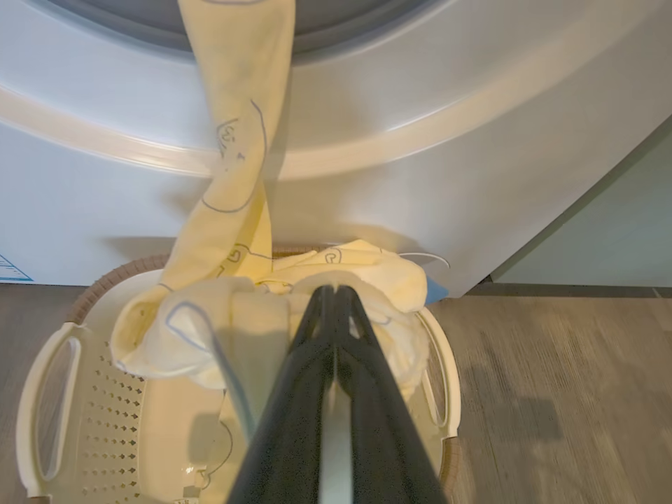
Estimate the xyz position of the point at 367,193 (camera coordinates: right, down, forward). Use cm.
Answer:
(2.4, -4.5, 26.4)

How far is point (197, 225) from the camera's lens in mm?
205

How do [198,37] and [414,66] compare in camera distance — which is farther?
[414,66]

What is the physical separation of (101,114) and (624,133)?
0.344 meters

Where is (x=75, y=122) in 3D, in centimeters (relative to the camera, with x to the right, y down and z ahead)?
(-16.7, -8.3, 21.3)

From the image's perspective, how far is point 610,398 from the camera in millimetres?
451

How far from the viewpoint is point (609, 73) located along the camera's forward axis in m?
0.180

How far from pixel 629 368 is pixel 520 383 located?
190mm

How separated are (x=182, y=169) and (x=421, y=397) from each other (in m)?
0.258

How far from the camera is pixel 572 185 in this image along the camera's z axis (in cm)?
26.5

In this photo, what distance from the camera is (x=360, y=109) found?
218mm

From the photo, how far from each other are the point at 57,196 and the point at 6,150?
0.049 meters

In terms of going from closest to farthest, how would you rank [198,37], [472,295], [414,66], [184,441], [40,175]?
[198,37], [414,66], [40,175], [184,441], [472,295]

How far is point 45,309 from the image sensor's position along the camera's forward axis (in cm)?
40.5

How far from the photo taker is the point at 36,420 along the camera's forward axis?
22.1 cm

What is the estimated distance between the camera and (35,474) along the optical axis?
0.207 meters

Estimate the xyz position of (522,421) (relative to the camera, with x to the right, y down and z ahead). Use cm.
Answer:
(23.0, 20.9, 41.8)

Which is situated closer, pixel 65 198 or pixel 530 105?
pixel 530 105

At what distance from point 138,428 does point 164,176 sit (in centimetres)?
25.3

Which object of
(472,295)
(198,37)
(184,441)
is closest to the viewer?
(198,37)

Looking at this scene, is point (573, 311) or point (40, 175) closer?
point (40, 175)

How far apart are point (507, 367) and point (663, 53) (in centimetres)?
38.8

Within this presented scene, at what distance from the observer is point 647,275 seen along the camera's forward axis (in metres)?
0.429
